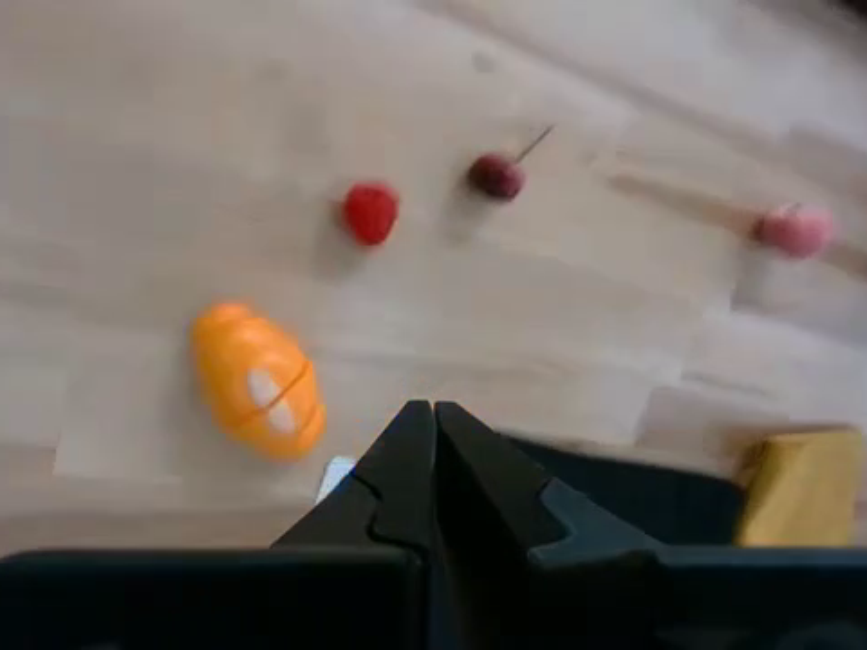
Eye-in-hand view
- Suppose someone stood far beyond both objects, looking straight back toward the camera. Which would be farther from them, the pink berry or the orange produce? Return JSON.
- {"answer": "the orange produce"}
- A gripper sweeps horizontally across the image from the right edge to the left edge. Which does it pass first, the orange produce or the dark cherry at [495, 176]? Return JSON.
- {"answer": "the dark cherry"}
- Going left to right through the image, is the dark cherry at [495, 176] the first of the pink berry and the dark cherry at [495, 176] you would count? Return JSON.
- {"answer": "yes"}
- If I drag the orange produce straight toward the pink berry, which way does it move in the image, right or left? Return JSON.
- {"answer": "right"}
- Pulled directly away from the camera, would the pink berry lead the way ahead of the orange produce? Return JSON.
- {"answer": "yes"}
